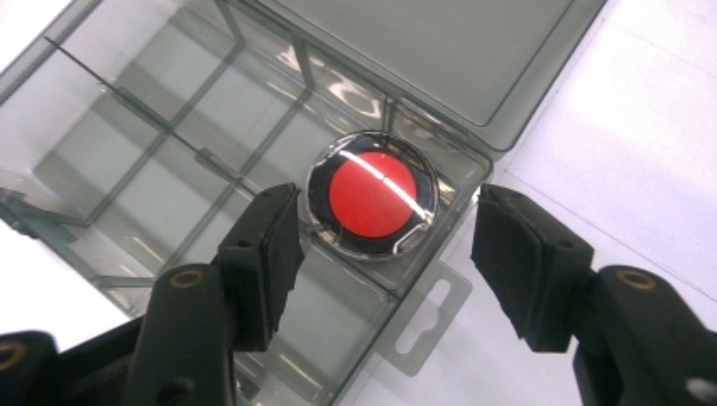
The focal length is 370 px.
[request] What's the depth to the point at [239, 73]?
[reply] 19.7 cm
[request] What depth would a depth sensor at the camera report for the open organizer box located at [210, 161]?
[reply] 18.8 cm
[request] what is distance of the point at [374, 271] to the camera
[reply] 17.3 cm
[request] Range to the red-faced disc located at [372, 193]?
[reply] 16.8 cm
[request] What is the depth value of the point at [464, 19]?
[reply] 20.0 cm
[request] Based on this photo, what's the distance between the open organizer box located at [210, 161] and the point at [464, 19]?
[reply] 15.6 cm
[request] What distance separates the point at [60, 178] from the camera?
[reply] 19.0 cm
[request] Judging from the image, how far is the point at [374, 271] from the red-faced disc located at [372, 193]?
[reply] 3.7 cm
